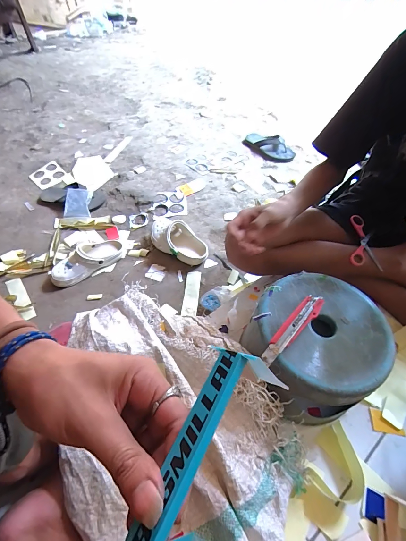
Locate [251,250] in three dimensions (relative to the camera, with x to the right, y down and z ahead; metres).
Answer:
(0.087, -0.035, 0.497)

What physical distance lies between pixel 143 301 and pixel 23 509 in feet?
1.146

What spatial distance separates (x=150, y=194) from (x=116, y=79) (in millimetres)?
1029

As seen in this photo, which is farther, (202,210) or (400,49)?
(202,210)

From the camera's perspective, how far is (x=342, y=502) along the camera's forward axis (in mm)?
448

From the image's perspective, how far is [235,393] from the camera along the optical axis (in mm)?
439

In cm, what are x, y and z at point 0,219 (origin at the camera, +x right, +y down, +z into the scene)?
(-75.4, -19.1, 102.6)

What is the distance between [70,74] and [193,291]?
1.548 meters

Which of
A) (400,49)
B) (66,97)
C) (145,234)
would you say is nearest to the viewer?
(400,49)

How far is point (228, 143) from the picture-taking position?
4.381 ft

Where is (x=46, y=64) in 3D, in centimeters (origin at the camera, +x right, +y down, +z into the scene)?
(-95.6, -125.5, 167.7)

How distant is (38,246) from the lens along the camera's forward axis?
99.5 cm

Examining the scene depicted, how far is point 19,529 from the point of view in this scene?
36.8cm

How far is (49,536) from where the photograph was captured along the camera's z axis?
375mm

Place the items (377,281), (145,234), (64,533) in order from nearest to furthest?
1. (64,533)
2. (377,281)
3. (145,234)

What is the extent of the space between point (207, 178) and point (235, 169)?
0.133 metres

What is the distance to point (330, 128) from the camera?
0.650 meters

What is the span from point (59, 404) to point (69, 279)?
0.765 meters

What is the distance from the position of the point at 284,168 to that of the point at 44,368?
4.107 ft

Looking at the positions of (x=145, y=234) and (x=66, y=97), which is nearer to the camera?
(x=145, y=234)

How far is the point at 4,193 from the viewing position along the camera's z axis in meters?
1.119

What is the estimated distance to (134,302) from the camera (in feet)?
1.858

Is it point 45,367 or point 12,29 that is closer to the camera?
point 45,367
